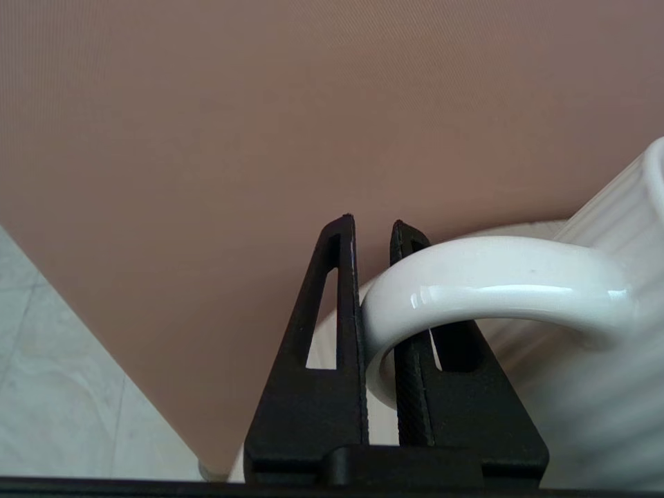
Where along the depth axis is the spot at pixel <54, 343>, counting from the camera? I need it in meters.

1.198 m

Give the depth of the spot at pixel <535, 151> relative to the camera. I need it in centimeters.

37.4 cm

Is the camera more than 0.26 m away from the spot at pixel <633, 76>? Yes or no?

yes

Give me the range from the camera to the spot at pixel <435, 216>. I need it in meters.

0.420 m

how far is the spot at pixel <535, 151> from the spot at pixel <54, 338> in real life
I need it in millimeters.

1280 mm

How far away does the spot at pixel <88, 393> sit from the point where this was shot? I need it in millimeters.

1112 mm

